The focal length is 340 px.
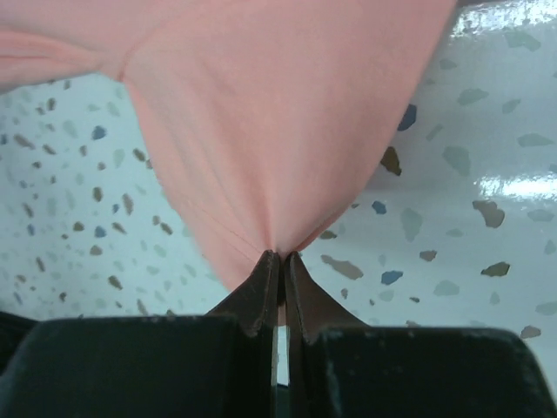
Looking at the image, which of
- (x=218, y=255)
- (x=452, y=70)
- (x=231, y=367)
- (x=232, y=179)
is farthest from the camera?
(x=218, y=255)

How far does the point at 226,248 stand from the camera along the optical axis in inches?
10.42

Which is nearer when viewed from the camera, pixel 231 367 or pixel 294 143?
pixel 231 367

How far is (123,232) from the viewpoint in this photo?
324mm

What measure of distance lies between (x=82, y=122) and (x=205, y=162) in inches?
5.39

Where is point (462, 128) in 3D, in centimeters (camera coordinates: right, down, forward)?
(9.5, -4.6, 18.1)

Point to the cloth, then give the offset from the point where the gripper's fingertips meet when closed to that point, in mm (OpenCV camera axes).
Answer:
(278, 122), offset (-3, -76, 66)

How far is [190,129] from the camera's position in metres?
0.246

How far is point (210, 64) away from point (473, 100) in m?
0.160

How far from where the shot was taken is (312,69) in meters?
0.196

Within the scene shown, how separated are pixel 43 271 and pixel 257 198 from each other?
34.0cm

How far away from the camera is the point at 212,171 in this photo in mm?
247

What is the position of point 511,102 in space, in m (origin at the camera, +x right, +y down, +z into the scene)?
(0.113, -0.056, 0.169)

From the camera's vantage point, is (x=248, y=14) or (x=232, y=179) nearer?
(x=248, y=14)

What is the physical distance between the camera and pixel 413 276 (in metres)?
0.221

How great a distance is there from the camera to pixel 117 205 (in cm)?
31.4

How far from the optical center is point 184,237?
292 millimetres

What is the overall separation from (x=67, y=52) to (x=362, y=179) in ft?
0.833
